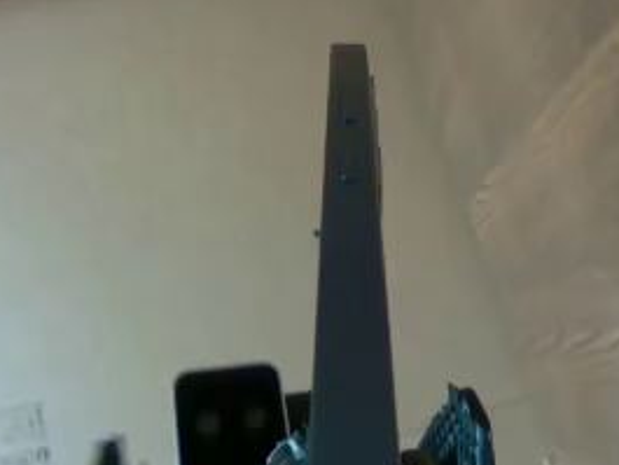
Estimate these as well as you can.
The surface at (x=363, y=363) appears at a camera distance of 8 cm.
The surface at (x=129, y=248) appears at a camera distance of 92 cm.
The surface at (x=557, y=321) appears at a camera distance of 66 cm.
